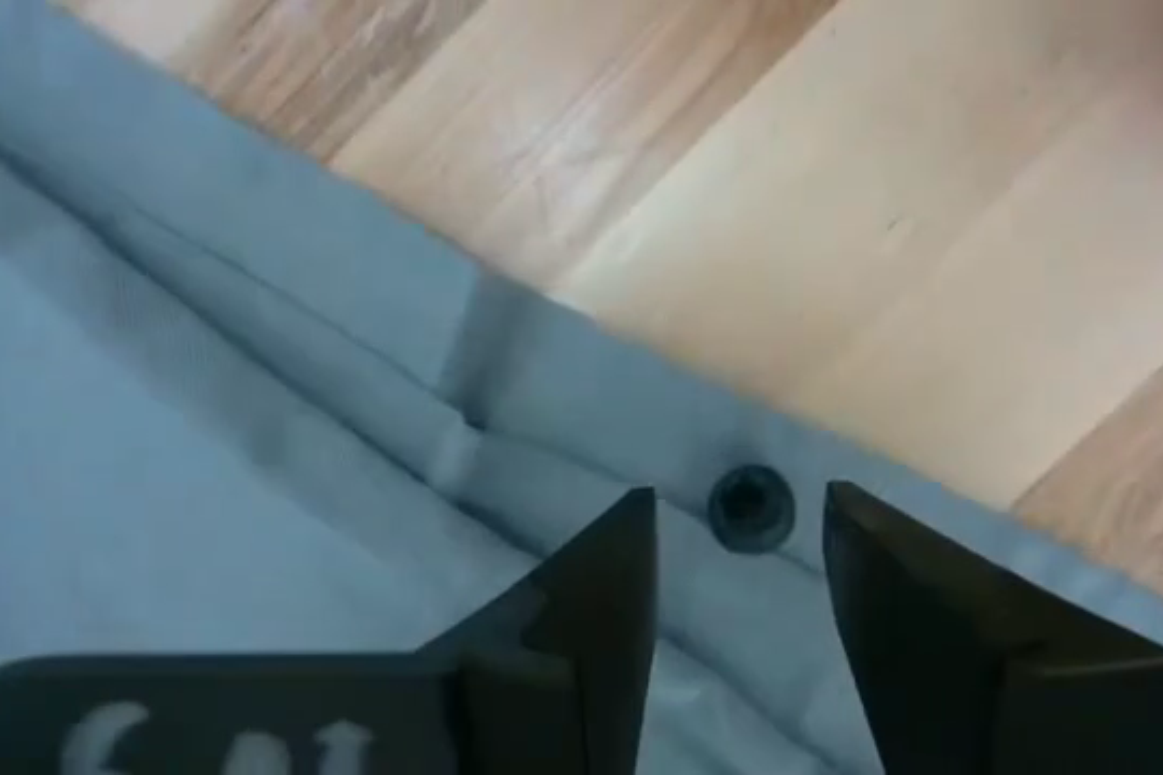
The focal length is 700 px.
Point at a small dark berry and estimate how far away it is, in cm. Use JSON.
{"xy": [748, 506], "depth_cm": 12.5}
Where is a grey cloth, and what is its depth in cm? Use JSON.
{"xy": [237, 476], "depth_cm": 12.2}
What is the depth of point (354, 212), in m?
0.123
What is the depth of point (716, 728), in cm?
12.9
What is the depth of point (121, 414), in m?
0.121
